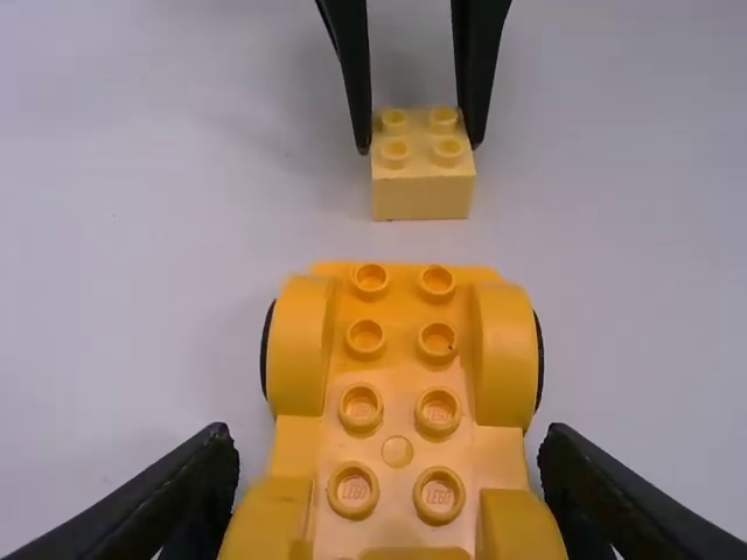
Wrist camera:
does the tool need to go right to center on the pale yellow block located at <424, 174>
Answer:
yep
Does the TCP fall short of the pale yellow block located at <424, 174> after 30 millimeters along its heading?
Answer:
yep
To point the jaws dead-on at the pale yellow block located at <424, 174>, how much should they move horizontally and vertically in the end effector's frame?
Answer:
right: 12 millimeters; up: 42 millimeters
